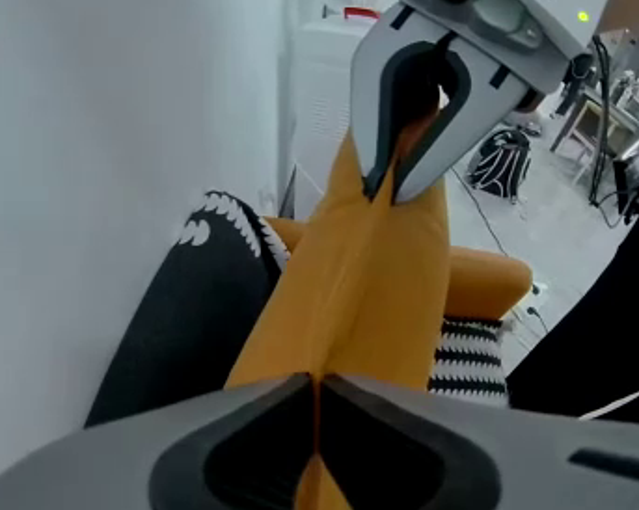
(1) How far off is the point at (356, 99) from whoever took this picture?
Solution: 0.149 m.
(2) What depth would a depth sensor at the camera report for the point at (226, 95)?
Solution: 0.456 m.
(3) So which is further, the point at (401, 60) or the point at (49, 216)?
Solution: The point at (49, 216).
